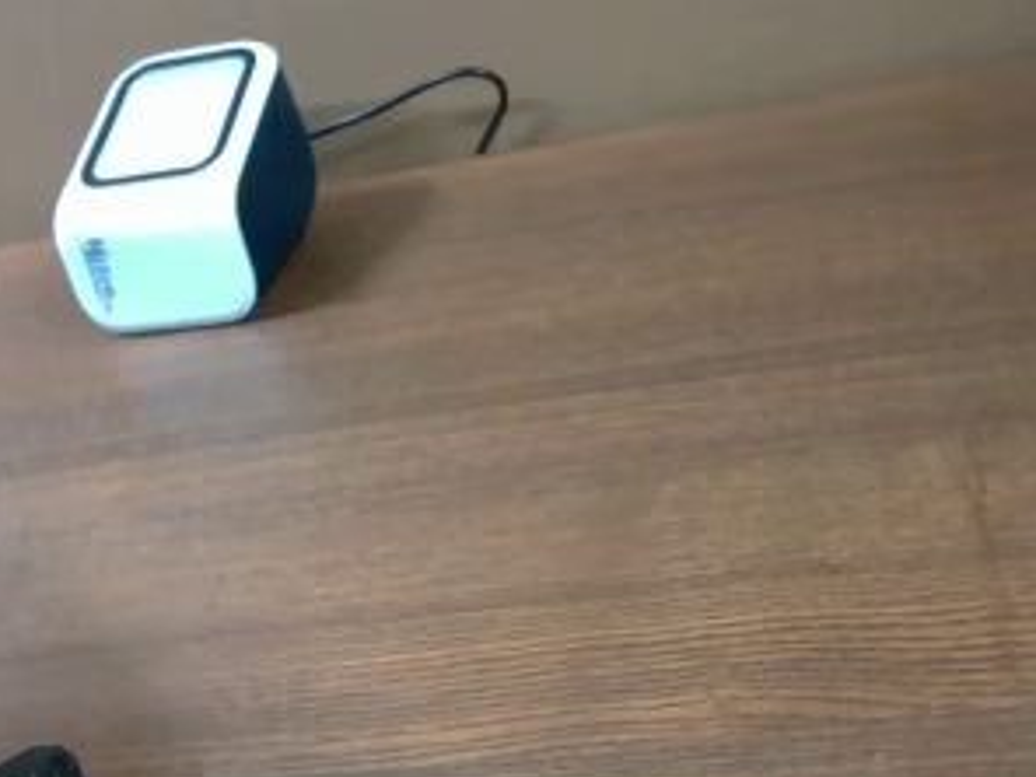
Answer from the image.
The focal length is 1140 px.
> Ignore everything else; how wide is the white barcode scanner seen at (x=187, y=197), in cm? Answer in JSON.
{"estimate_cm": 11.1}
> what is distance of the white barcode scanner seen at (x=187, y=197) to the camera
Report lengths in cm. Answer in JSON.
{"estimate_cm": 47.6}
